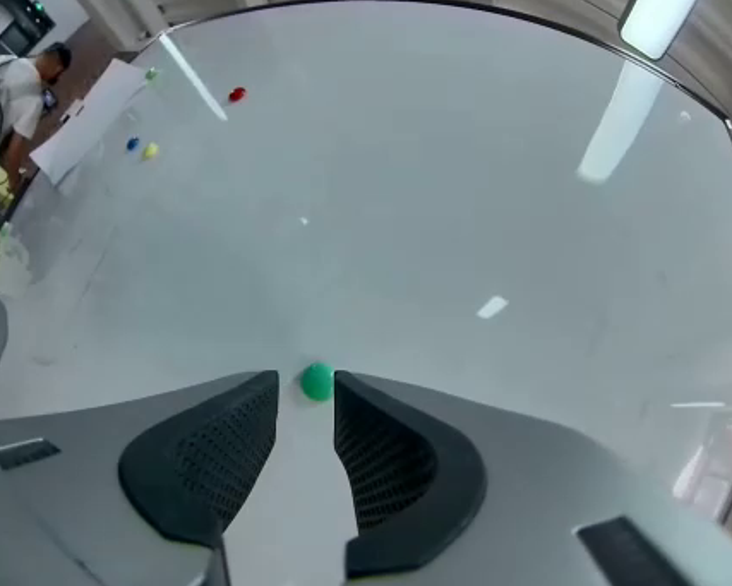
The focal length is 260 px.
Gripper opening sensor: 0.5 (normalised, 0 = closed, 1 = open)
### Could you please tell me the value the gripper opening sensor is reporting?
0.5 (normalised)

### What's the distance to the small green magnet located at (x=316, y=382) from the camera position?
around 14.2 centimetres

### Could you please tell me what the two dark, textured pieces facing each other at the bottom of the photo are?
Gripper fingers

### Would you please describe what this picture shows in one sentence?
A gripper with two dark fingers is positioned over a glossy pale surface with a small round green object near its fingertips.

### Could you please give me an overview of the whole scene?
A gripper reaches over a shiny, pale surface that reflects the lights above, with a round green object near its fingertips. A few small colourful objects, including red, blue and yellow ones, lie farther away towards the upper left. A person in a light-coloured top is at the left edge, near a white sheet.

